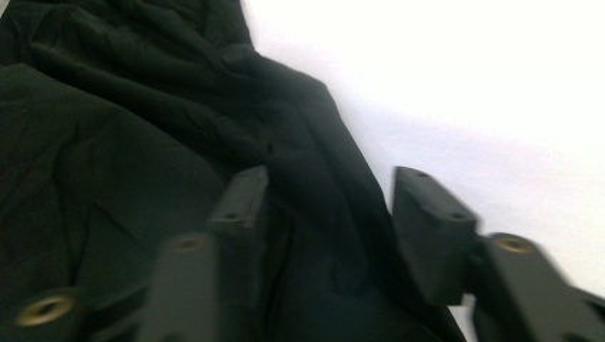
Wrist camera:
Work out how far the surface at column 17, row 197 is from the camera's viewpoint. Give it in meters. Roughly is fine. 0.14 meters.
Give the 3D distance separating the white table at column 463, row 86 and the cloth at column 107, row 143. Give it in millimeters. Approximately 196 millimeters.
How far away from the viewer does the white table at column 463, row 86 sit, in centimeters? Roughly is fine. 18 centimeters from the camera.
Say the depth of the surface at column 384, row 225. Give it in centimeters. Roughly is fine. 12 centimeters.
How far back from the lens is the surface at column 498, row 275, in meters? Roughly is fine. About 0.06 meters from the camera.
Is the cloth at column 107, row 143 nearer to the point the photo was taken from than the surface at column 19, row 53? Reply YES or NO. YES.
